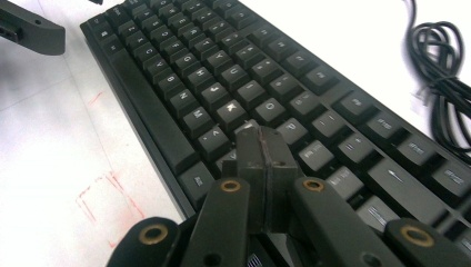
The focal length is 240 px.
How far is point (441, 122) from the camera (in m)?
0.149
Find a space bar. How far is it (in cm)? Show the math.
Location: (173, 146)
Opposite edges: (141, 117), (163, 104)
Size in pixels = sqrt((163 - 141)^2 + (117 - 104)^2) = 26 px
Physical size ≈ 1.6 cm
Depth = focal length * physical size / size in pixels = 240 * 1.6 / 26 = 14.8 cm
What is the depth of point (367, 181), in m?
0.119
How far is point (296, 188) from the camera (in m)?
0.070
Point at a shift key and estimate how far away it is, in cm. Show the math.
Location: (393, 184)
Opposite edges: (393, 208), (417, 180)
Size in pixels = sqrt((417 - 393)^2 + (208 - 180)^2) = 37 px
Physical size ≈ 1.8 cm
Depth = focal length * physical size / size in pixels = 240 * 1.8 / 37 = 11.7 cm
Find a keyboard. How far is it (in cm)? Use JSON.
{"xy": [211, 76], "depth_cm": 16.4}
